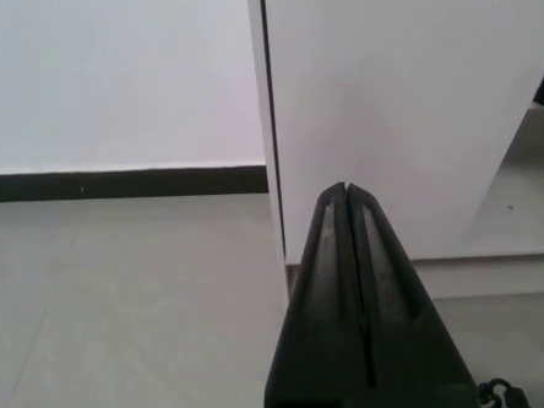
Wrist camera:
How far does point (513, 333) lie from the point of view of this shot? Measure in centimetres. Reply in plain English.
In camera coordinates, point (513, 333) has a depth of 56.2 centimetres.
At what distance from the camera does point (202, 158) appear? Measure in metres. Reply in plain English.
The range from the camera to point (202, 158) is 0.704 metres.
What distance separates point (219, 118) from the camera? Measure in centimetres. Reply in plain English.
The z-distance from the camera to point (219, 118) is 64.5 centimetres.
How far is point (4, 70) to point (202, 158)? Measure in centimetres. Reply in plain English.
Taking depth into account, point (4, 70) and point (202, 158) are 29.6 centimetres apart.
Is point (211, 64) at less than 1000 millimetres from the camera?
Yes
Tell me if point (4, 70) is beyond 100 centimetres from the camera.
No
